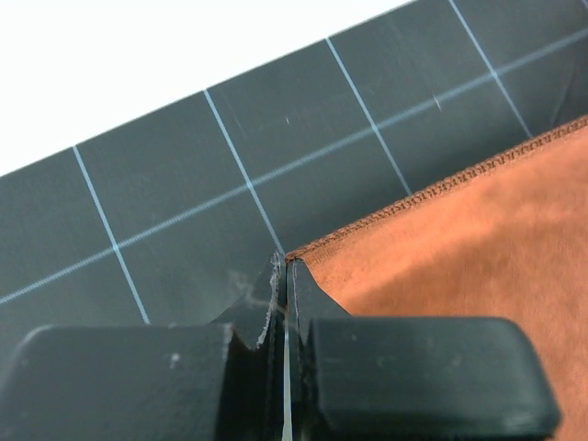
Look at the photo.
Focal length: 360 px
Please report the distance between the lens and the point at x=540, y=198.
about 0.24 metres
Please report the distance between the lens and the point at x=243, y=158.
about 0.27 metres
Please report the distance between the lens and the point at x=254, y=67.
about 0.28 metres
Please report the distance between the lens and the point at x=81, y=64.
about 0.27 metres
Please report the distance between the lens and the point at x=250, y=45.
about 0.28 metres
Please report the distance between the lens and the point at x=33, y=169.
about 0.26 metres
